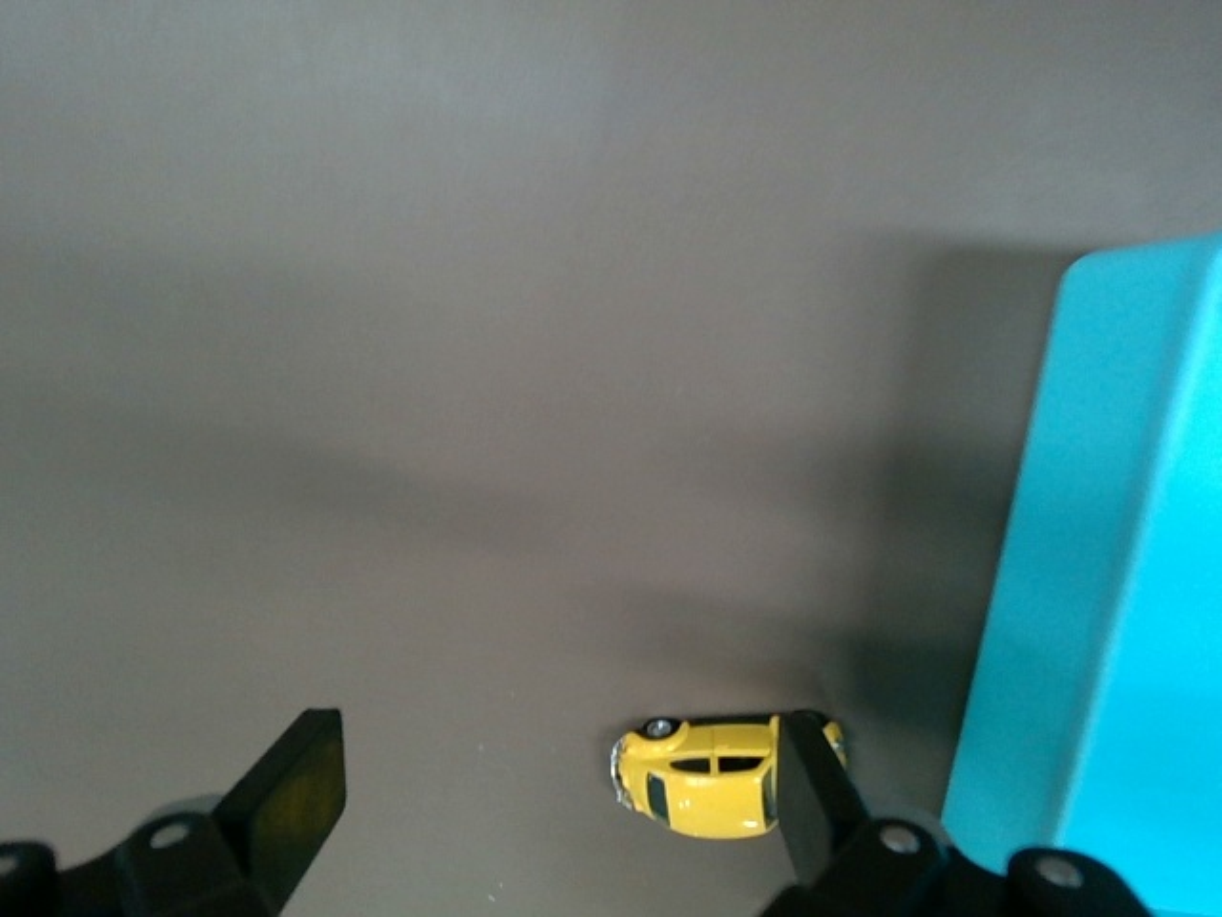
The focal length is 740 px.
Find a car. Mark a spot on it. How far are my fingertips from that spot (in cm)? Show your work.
Where the fingertips would meet: at (567, 730), depth ≈ 16.4 cm
Car: at (697, 774), depth ≈ 32.5 cm
Ahead = object depth - fingertip depth = 32.5 - 16.4 = 16.1 cm
Right of the fingertips ≈ 4.7 cm
Down from the fingertips ≈ 7.9 cm
Total distance = √(ahead² + right² + down²) = √(16.1² + 4.7² + 7.9²) = 18.5 cm
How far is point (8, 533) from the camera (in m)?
0.37
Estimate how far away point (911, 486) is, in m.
0.31
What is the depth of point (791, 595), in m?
0.33
